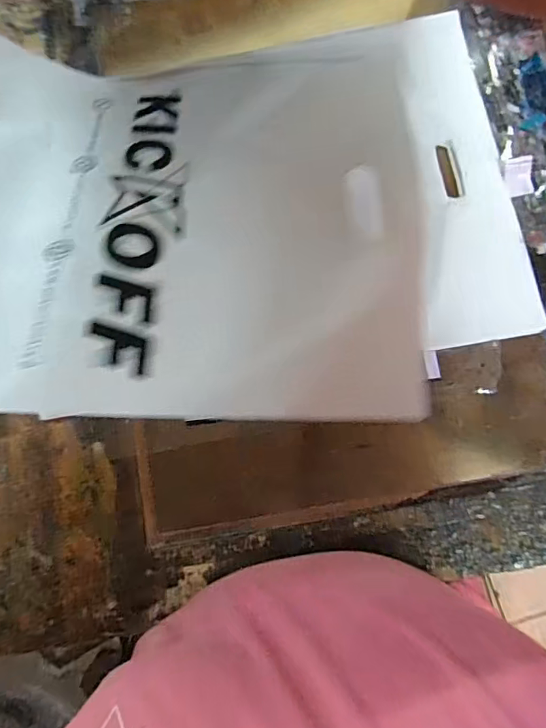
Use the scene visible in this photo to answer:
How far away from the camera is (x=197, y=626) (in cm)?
34.4

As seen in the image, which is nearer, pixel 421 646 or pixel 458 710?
pixel 458 710

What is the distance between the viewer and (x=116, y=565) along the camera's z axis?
471 mm

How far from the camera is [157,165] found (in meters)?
0.380

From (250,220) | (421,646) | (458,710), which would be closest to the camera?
(458,710)

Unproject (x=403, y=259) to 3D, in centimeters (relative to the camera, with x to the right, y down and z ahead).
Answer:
(10.0, -8.6, 37.1)

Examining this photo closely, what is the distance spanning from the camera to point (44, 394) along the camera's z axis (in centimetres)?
29.9

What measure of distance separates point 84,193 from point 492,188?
1.320 ft

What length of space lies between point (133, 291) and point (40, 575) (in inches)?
12.07

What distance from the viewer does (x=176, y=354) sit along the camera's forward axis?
1.080ft

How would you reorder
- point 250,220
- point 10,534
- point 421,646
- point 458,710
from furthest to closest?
point 10,534
point 250,220
point 421,646
point 458,710

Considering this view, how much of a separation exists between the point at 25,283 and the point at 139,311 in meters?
0.085

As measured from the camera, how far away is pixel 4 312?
0.315m

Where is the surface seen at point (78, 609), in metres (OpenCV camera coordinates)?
(-0.182, 0.220, 0.468)

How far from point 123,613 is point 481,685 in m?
0.325

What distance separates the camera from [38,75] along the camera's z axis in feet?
1.309

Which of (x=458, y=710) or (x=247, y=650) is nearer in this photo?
(x=458, y=710)

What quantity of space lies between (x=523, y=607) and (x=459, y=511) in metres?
1.138

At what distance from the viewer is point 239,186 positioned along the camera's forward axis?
376 mm

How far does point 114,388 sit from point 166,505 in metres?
0.208

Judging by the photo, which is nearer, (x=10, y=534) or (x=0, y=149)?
(x=0, y=149)

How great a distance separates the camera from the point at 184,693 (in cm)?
27.8

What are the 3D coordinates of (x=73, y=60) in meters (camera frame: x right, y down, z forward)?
(-0.232, -0.355, 0.496)
